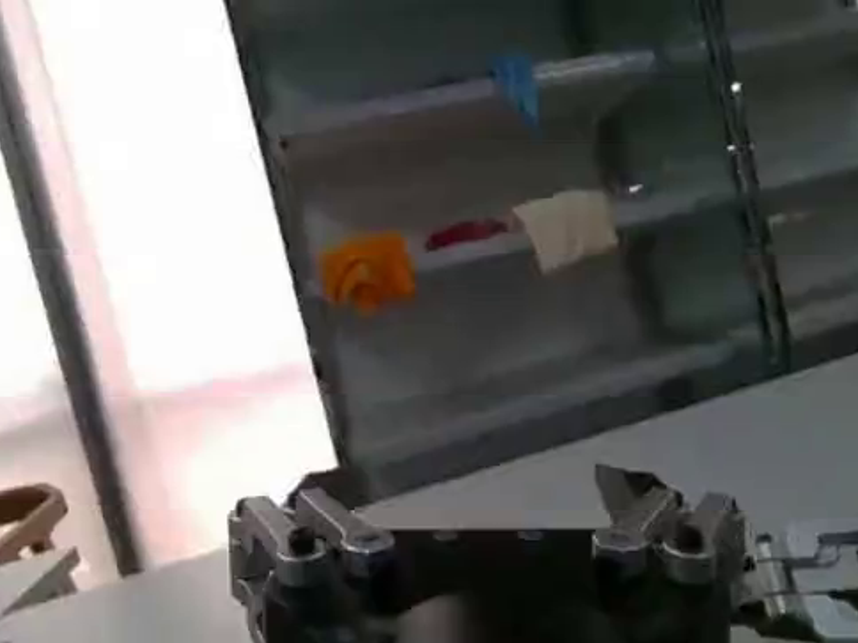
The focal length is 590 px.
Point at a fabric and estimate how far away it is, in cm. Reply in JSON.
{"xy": [568, 220], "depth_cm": 128.2}
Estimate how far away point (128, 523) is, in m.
1.701
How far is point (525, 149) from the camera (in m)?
1.681
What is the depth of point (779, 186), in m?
1.411
